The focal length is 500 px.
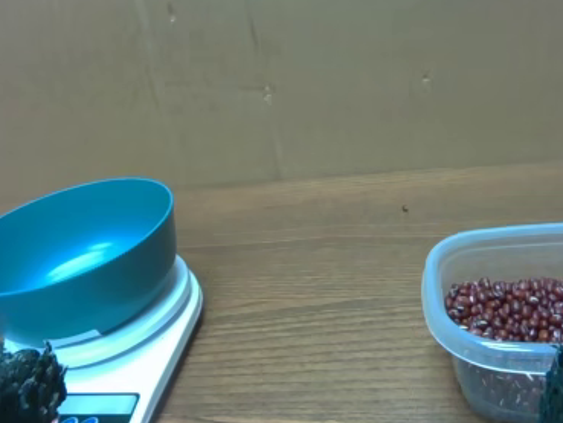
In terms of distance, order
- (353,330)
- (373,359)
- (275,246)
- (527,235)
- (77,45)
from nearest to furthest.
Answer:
(527,235), (373,359), (353,330), (275,246), (77,45)

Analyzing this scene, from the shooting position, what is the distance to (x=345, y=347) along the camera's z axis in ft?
1.184

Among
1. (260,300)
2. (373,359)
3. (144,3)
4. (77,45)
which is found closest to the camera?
(373,359)

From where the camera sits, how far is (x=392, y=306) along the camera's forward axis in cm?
39.2

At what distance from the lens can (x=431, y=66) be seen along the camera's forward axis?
550 millimetres

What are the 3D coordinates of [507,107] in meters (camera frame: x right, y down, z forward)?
(0.260, -0.119, 0.551)

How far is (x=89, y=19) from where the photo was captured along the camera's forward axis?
61.3 centimetres

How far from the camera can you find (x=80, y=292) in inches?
12.74

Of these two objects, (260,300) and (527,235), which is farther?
(260,300)

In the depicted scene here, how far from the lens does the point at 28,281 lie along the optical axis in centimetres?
42.5

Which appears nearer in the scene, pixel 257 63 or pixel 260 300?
pixel 260 300

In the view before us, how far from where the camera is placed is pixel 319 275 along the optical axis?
0.447 meters

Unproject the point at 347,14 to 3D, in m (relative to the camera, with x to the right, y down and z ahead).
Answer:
(0.074, -0.221, 0.546)

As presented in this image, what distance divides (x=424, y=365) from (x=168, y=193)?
0.232m

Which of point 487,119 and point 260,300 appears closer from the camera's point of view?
point 260,300

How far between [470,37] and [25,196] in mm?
658

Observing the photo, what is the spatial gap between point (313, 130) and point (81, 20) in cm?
31.8

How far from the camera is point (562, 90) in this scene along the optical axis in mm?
530

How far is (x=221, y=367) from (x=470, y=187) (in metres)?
0.340

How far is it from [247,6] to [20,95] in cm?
34.5

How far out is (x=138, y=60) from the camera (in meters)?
0.623

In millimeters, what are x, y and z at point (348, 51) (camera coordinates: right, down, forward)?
(78, -185, 562)

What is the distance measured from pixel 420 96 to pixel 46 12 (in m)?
0.472
